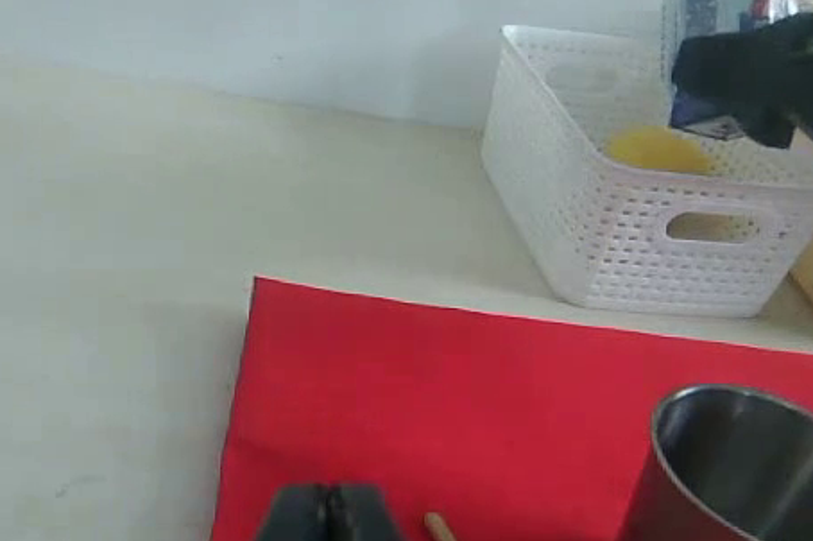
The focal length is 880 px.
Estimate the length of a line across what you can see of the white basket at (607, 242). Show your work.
Real size ≈ 21.1 cm
Edges: (495, 91), (772, 288)
Apparent size = √((772 - 495)² + (288 - 91)²) = 340 px
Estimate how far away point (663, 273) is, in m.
0.479
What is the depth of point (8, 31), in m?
0.643
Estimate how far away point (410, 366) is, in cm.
39.9
